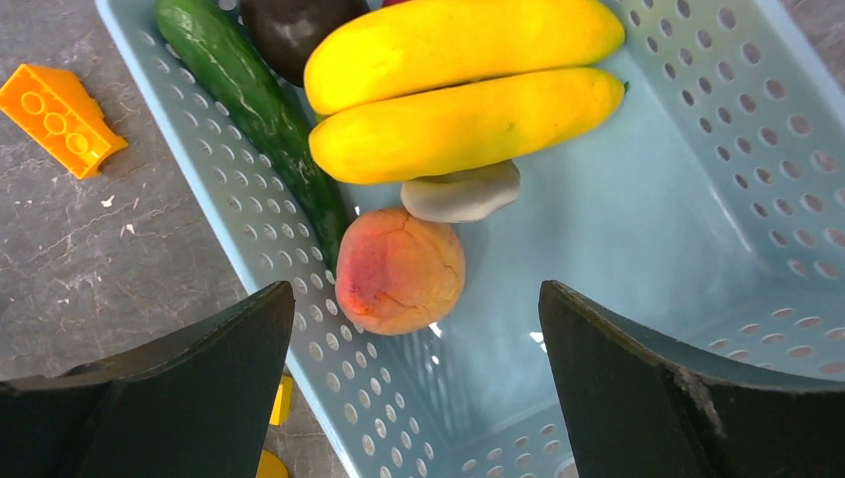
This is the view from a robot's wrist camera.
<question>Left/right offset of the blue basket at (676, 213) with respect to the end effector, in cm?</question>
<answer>13.2 centimetres to the right to line up with the blue basket at (676, 213).</answer>
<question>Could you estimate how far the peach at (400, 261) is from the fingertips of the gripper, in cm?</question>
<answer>The gap is 3.5 centimetres.</answer>
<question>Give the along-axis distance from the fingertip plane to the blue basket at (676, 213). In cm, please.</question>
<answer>Roughly 6.7 centimetres ahead of the tips.</answer>
